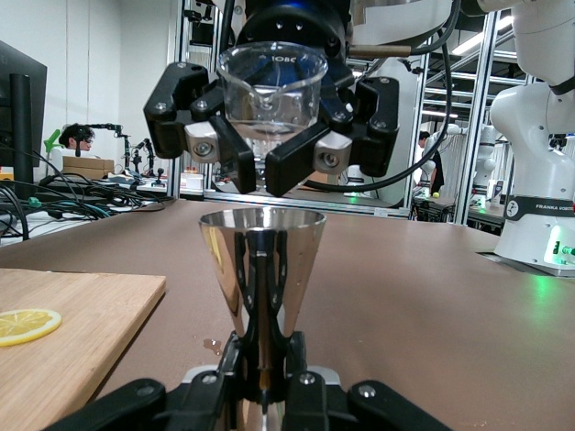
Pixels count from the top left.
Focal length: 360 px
Q1. Find how much deeper the spot at (x=200, y=239) is than the jigger located at (x=261, y=255) in this image.
A1. Approximately 623mm.

Q2. Can you tell how far the spot at (x=537, y=384) is from the camera?
A2. Approximately 295mm.

Q3. Please determine whether the spot at (x=276, y=87) is closer to the camera than the spot at (x=562, y=59). Return a boolean.
A3. True

Q4. Could you estimate how far the spot at (x=326, y=374) is from the camera?
A4. Approximately 144mm.

Q5. Where along the depth axis is the spot at (x=256, y=120), counting from the camera?
A5. Approximately 191mm.

Q6. How much distance separates the camera from the spot at (x=451, y=401)?
A6. Approximately 262mm.

